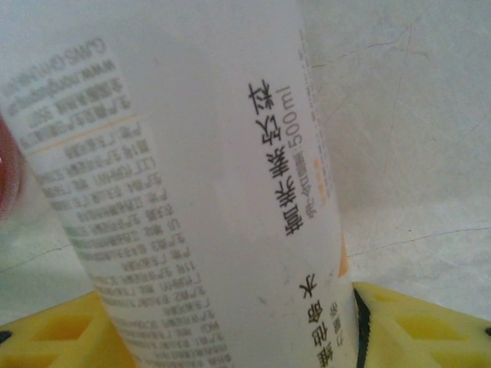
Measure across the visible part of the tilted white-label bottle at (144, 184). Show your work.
True size ≈ 5.7 cm
Edge pixels: (40, 184), (331, 184)
Apparent size = 331 − 40 = 291 px
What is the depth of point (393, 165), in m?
0.11
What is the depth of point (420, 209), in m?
0.11
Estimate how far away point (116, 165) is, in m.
0.05
